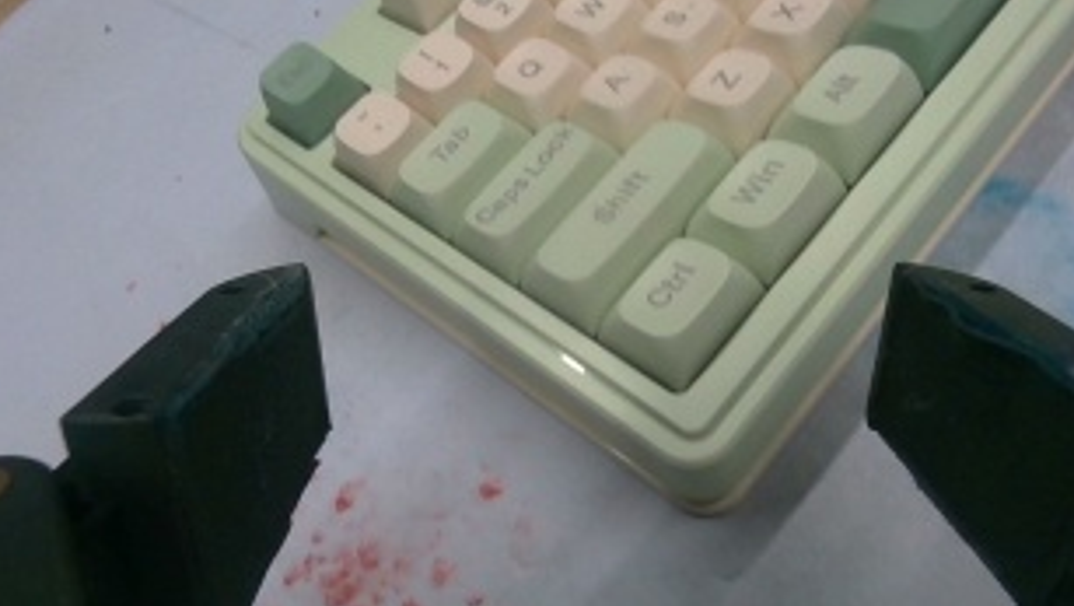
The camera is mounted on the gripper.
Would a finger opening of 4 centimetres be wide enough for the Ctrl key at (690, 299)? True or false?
true
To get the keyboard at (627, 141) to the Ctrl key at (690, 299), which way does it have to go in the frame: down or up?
down
